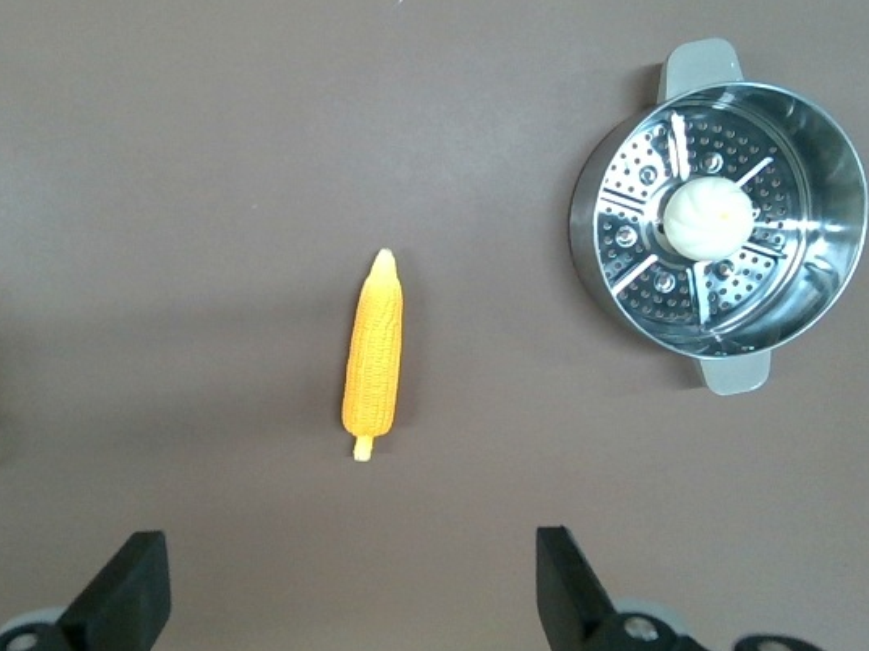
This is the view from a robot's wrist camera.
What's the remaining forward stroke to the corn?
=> 42.4 cm
